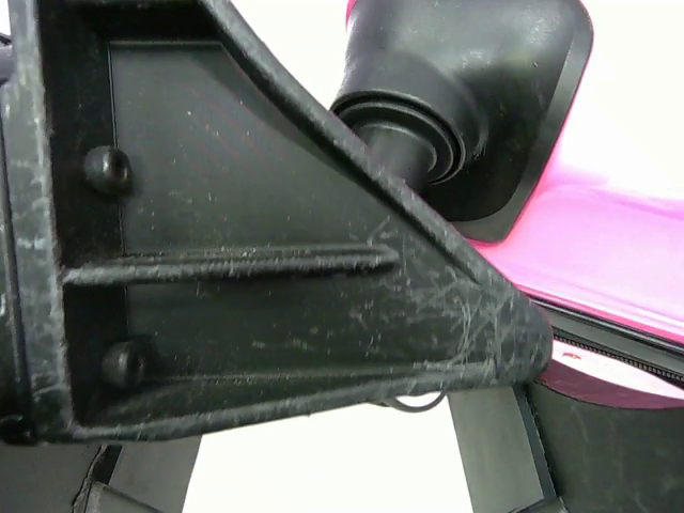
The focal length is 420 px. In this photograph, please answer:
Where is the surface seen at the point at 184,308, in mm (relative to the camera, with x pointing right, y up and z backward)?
(-24, -8, -64)

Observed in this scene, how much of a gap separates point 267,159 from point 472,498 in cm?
9.1

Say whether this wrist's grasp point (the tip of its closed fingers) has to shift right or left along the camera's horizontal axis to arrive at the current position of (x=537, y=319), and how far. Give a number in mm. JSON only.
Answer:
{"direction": "right", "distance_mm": 38}

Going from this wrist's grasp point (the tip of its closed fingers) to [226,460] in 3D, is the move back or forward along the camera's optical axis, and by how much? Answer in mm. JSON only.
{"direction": "forward", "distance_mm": 150}

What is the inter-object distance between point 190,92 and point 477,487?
0.099 metres

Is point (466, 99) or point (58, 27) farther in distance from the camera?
point (466, 99)

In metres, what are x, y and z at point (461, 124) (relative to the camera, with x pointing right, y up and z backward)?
(0.033, 0.038, -0.119)

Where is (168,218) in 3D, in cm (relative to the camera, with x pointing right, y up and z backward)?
(-2.6, 0.6, -6.4)

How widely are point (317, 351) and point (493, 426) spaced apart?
4.2 cm

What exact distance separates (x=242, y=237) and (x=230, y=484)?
28.5 cm

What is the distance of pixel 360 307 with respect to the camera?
6.8 centimetres

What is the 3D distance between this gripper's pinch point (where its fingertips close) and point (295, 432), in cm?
18.6

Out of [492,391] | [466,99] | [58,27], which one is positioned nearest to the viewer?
[58,27]

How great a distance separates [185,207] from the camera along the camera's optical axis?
0.210ft

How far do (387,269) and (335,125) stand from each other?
0.078 ft

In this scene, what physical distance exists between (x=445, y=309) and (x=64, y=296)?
2.18 inches

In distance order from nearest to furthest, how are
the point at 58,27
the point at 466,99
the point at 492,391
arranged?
the point at 58,27
the point at 492,391
the point at 466,99

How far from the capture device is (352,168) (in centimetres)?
6.6

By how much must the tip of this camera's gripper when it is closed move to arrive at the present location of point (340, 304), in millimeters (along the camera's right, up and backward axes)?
(5, 12, 82)

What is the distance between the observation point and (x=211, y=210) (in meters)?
0.065

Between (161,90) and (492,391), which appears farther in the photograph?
(492,391)

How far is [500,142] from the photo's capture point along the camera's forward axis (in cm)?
12.7

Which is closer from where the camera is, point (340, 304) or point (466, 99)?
point (340, 304)

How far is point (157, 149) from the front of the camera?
0.207 ft

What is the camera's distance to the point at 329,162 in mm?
66

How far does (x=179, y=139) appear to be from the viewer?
0.208 feet

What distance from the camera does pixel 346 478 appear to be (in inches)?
11.19
